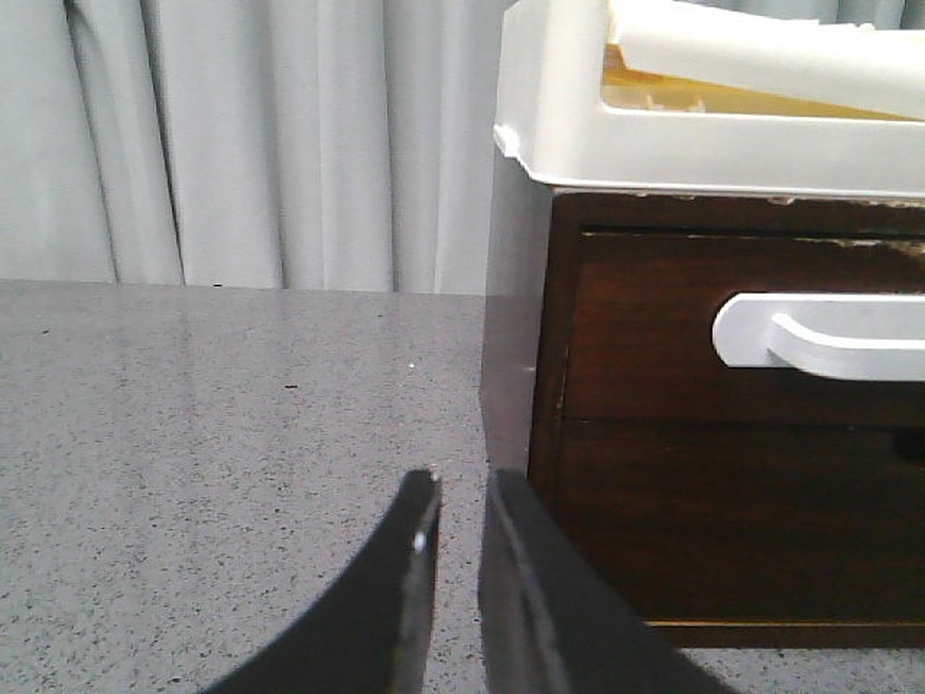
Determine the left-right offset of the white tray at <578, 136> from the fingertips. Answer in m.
right by 0.04

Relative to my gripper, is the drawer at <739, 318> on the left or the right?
right

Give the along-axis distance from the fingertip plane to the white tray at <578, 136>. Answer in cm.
17

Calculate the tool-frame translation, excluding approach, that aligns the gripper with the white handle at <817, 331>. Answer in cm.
right by 14, down by 3

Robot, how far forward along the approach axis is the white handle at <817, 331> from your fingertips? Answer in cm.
15

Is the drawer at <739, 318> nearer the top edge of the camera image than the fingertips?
yes

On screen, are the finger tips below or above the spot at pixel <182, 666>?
above

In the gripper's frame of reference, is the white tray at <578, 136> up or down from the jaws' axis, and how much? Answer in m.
up by 0.04

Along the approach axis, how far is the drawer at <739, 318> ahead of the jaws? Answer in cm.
16

